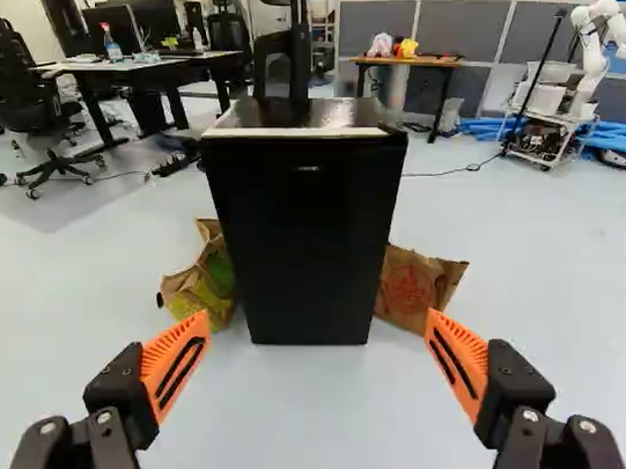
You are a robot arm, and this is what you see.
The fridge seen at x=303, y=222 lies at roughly 0.726 m from the camera.
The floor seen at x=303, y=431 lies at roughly 0.818 m from the camera.
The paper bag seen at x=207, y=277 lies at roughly 1.105 m from the camera.
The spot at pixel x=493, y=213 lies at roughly 1.813 m from the camera.
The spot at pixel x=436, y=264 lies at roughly 1.025 m from the camera.
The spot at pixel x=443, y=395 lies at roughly 0.899 m from the camera.
